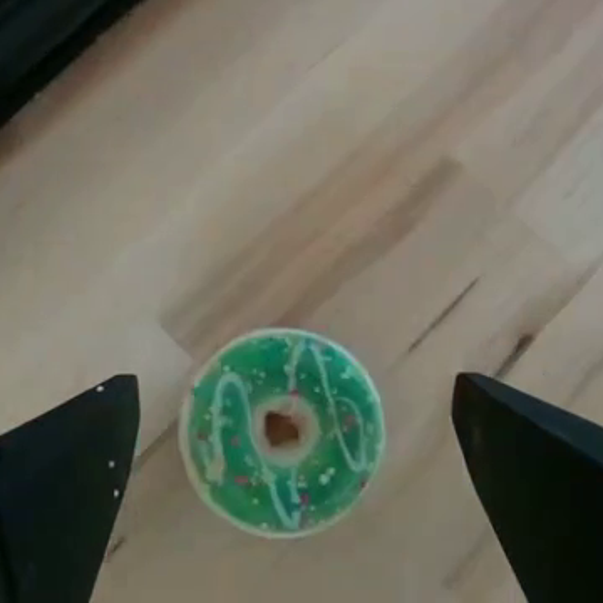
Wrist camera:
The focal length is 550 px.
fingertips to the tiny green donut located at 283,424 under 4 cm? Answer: Yes.
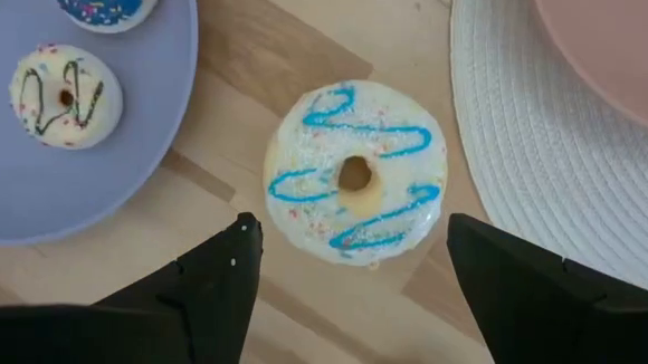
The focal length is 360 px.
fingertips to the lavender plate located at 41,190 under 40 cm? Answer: Yes.
